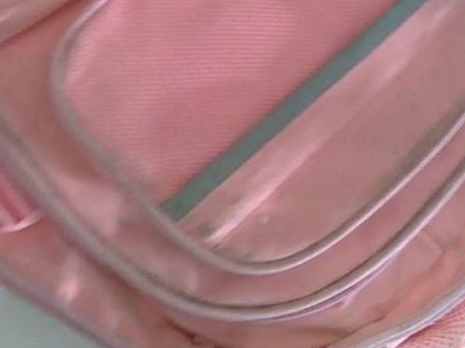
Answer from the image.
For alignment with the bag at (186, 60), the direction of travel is left.
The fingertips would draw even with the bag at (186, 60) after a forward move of 12.9 cm.
